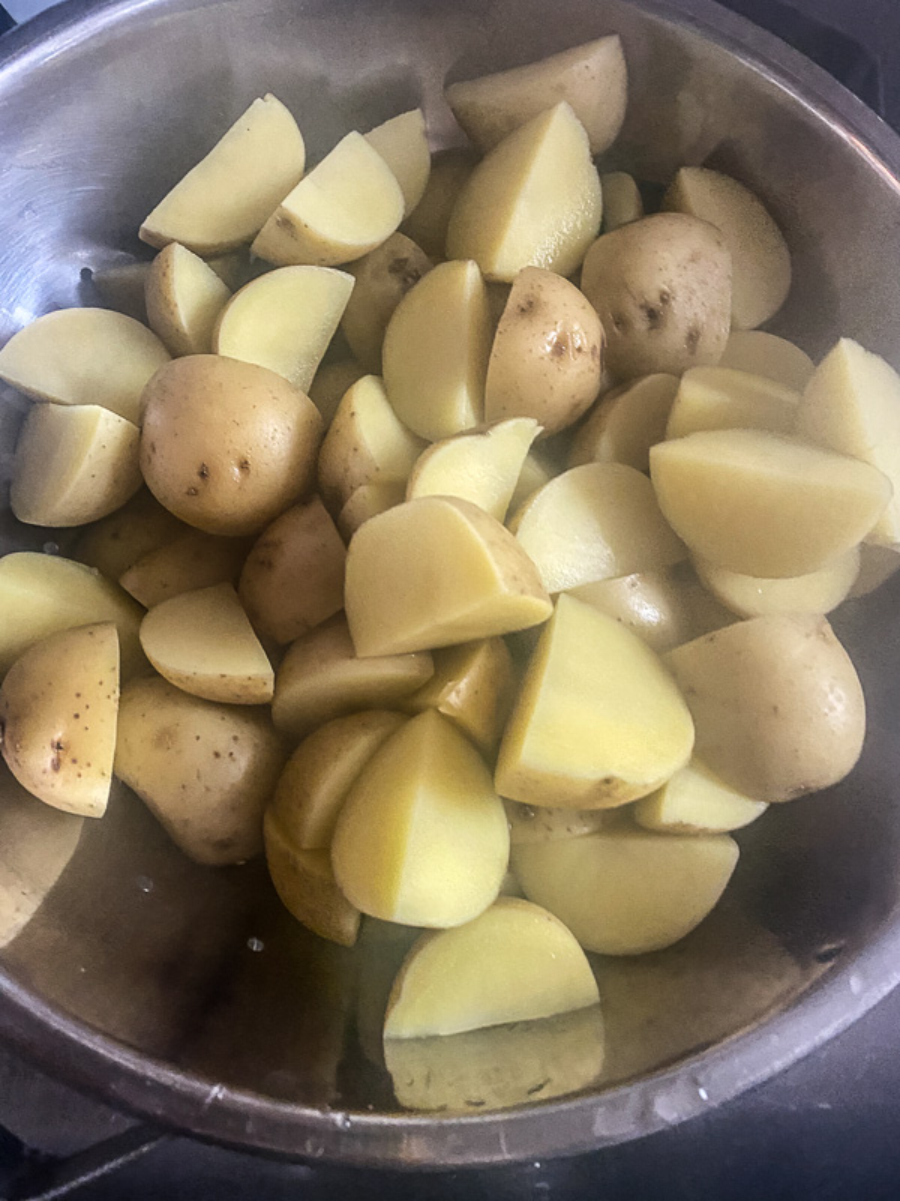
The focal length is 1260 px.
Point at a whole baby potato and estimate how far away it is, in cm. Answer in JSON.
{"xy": [227, 443], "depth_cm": 33.4}
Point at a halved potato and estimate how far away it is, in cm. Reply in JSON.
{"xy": [764, 499], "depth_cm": 31.6}
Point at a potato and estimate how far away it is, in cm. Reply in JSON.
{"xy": [627, 886], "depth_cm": 33.1}
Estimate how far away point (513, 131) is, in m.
0.378
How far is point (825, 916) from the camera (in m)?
0.321
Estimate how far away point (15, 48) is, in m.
0.336
